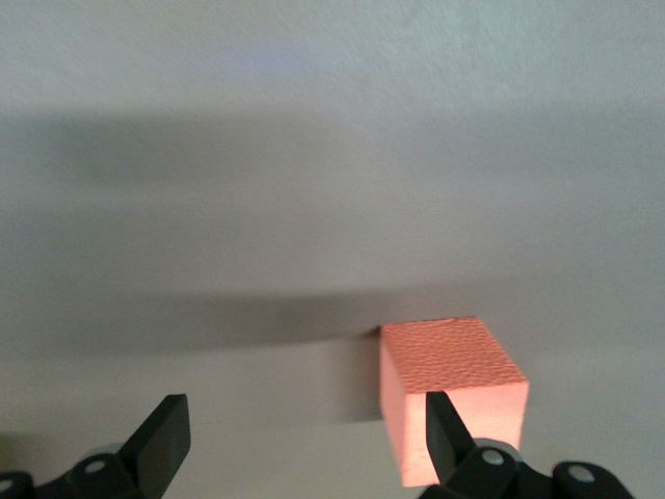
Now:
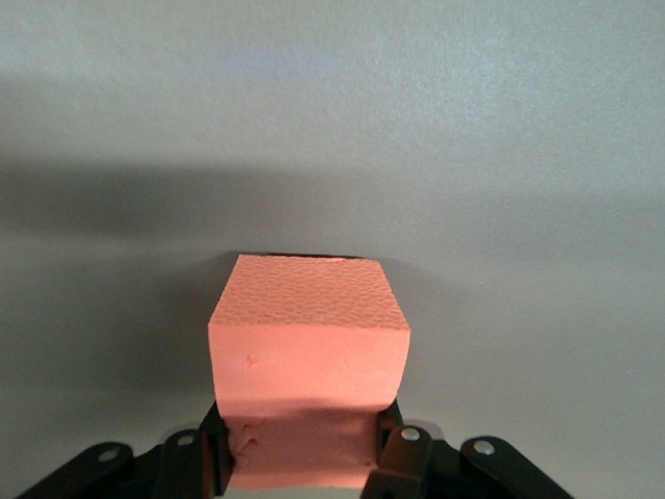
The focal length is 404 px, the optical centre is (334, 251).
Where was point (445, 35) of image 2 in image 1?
[512, 121]
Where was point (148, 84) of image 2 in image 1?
[273, 179]
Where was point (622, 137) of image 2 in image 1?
[646, 185]
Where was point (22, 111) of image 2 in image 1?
[169, 210]
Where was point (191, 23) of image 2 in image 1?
[309, 128]
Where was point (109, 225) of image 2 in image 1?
[242, 290]
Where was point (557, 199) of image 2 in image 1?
[594, 235]
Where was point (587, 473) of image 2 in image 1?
[609, 429]
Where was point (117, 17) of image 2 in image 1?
[248, 128]
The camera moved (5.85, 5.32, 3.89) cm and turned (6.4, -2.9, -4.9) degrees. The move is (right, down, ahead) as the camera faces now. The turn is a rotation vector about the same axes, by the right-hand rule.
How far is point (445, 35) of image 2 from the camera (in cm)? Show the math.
Same point in image 1: (512, 121)
Lens distortion: small
Without the rotation = (512, 121) rotated by (-6.4, 2.9, 4.9) degrees = (540, 183)
Parallax in y = 183 - 35 = 148 px
Pixels from centre = 183 - 251 = -68 px
Depth = (focal length * move down - pixels from centre * move ahead) / parallax = (404 * 5.32 - (-68) * 3.89) / 148 = (2149.28 - (-264.52)) / 148 = 2413.8 / 148 = 16.3 cm
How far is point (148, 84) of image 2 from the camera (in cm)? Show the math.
Same point in image 1: (273, 179)
Lens distortion: small
Without the rotation = (273, 179) rotated by (-6.4, 2.9, 4.9) degrees = (299, 221)
Parallax in x = 299 - 148 = 151 px
Pixels from centre = 299 - 334 = -35 px
Depth = (focal length * move right - pixels from centre * move ahead) / parallax = (404 * 5.85 - (-35) * 3.89) / 151 = (2363.4 - (-136.15)) / 151 = 2499.55 / 151 = 16.6 cm
